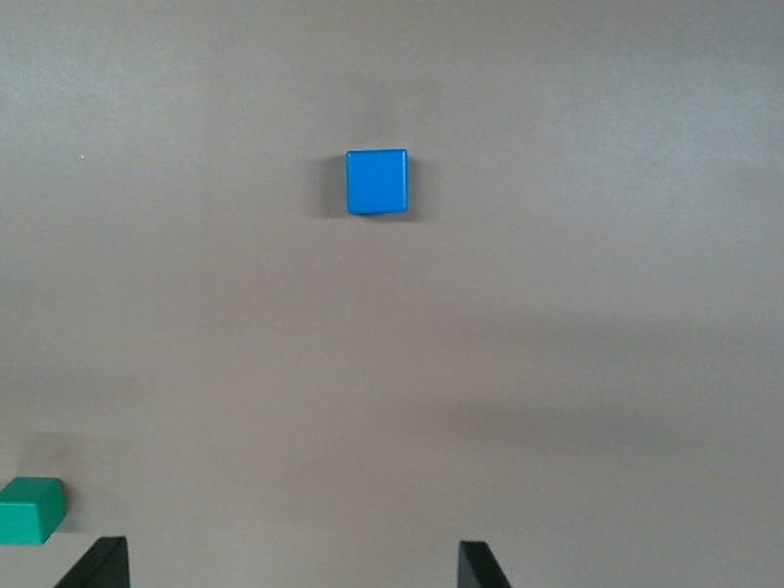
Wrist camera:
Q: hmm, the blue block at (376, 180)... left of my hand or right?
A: I'd say right.
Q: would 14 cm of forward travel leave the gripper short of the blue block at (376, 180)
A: yes
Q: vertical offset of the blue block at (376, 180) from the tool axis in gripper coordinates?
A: Shift 16.2 cm up.
